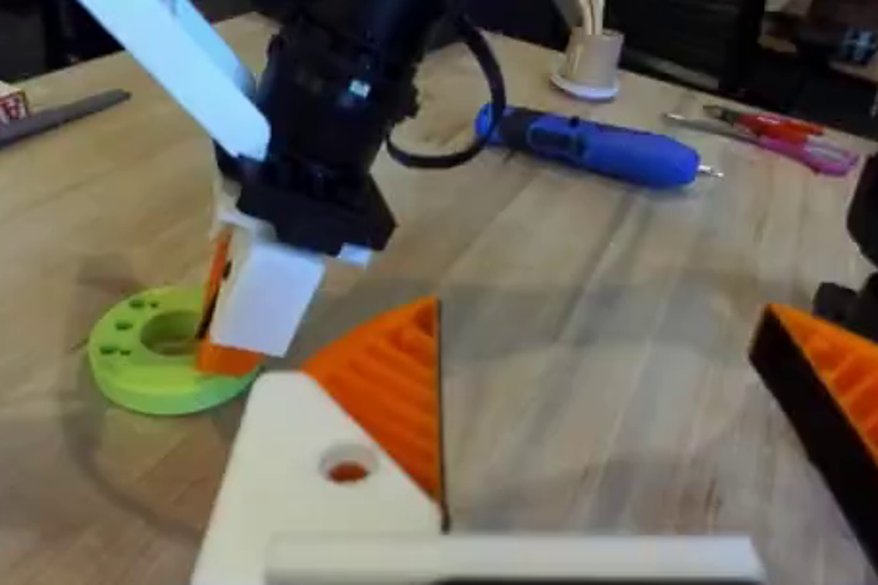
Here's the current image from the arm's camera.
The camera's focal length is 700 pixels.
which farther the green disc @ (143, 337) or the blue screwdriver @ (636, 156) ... The blue screwdriver
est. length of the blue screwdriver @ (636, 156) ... 222 mm
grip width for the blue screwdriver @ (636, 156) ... 42 mm
